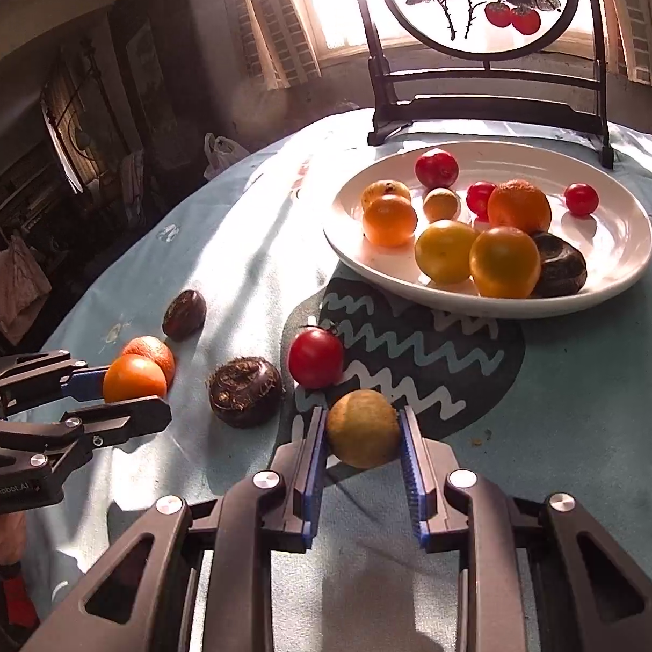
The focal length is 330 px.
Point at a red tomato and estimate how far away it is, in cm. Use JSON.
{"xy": [314, 360], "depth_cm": 16.5}
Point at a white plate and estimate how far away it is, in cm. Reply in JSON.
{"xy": [616, 241], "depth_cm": 18.5}
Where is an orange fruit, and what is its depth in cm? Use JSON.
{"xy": [518, 205], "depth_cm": 18.3}
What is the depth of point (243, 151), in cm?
106.8
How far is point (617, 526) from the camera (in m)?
0.088
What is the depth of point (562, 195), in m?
0.244
